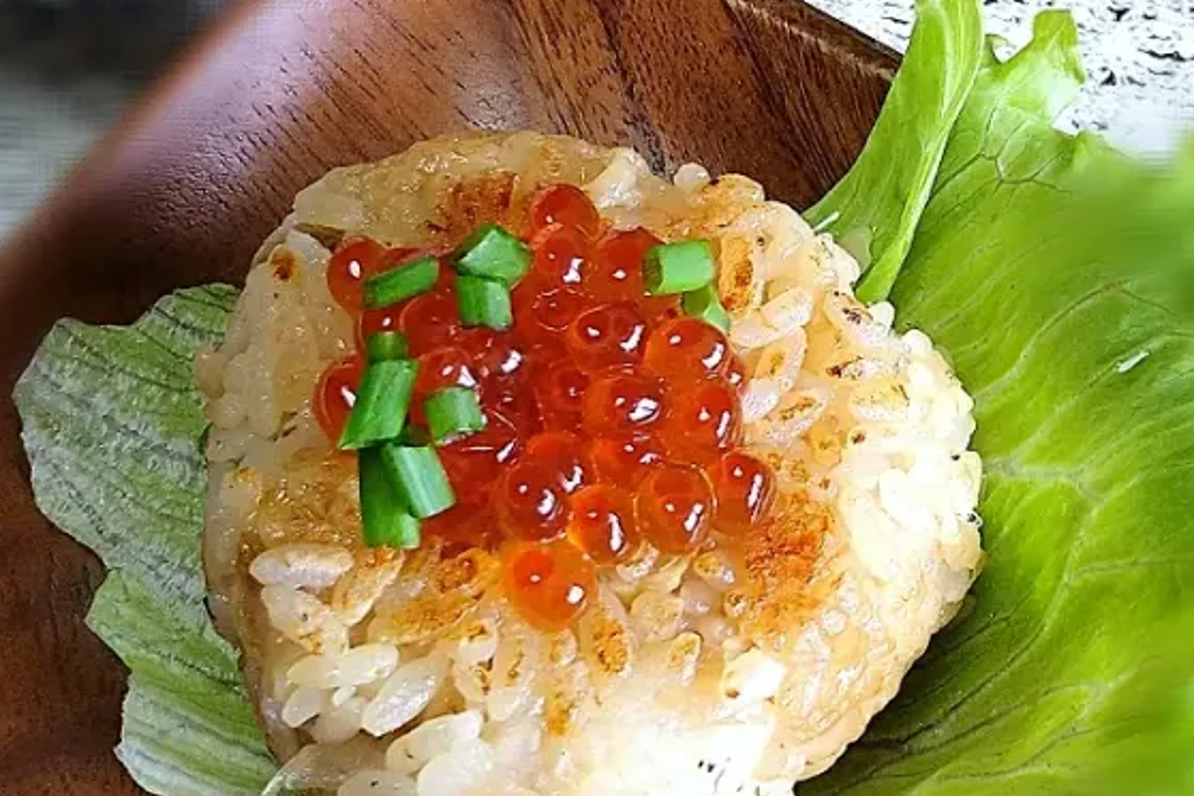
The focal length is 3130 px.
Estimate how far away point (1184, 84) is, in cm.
39.1
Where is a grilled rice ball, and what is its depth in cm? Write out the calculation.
Pixel: (604, 608)
Endpoints: (289, 782), (880, 307)
Apparent size = sqrt((880 - 289)**2 + (782 - 307)**2) = 758 px
Actual size ~ 7.3 cm
Distance from the camera = focal length * actual size / apparent size = 3130 * 7.3 / 758 = 30.1 cm
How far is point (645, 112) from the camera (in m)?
0.34
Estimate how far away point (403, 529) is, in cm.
29.9
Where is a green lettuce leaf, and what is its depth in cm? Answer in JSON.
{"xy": [1077, 508], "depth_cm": 31.1}
